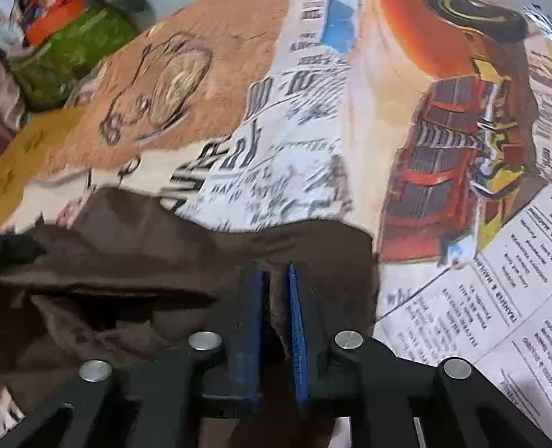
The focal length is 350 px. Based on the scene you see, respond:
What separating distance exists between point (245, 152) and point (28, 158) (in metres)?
0.641

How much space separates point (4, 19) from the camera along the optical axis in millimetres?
1151

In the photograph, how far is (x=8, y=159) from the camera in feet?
2.295

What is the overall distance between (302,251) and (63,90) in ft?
5.342

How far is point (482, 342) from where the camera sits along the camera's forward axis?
13.4 centimetres

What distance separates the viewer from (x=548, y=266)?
13.4 cm

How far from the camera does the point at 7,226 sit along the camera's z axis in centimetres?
43.6

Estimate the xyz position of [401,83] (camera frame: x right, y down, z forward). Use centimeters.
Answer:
(13.1, -14.2, 32.5)

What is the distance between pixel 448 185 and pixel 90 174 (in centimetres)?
47.1

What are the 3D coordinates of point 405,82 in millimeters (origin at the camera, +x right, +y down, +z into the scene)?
(135, -144, 326)

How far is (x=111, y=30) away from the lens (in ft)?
4.231

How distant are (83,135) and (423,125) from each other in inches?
20.10

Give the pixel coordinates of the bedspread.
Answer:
[535, 294]

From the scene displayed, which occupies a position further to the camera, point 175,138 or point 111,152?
point 111,152

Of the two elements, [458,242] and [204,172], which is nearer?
[458,242]

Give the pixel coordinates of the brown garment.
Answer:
(144, 242)

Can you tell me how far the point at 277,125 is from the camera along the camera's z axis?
0.933ft

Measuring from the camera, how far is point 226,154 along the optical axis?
1.049 ft

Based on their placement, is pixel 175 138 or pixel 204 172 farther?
pixel 175 138
